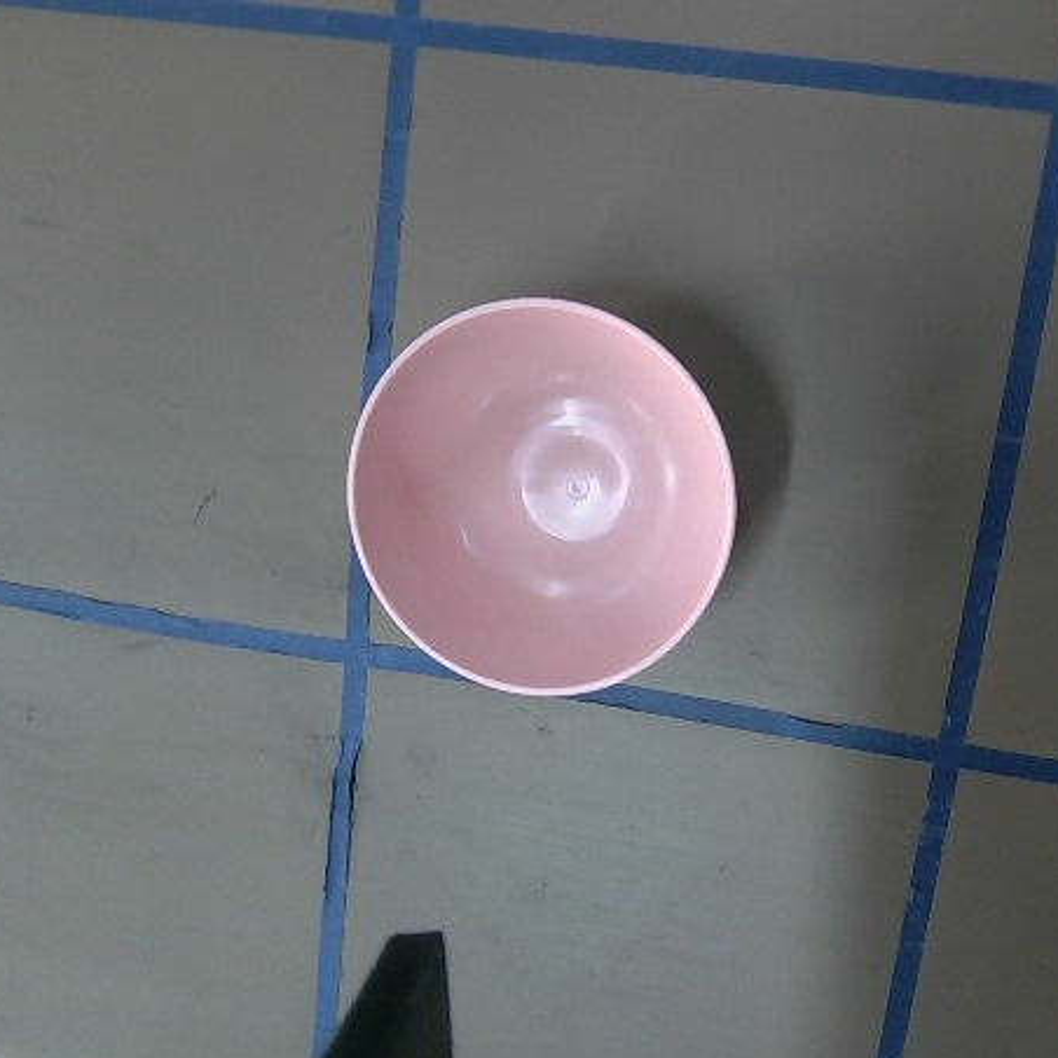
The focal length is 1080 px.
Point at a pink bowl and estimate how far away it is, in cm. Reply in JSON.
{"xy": [541, 490], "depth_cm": 41.5}
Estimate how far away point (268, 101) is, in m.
0.412
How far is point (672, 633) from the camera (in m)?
0.368
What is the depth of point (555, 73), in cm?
39.6
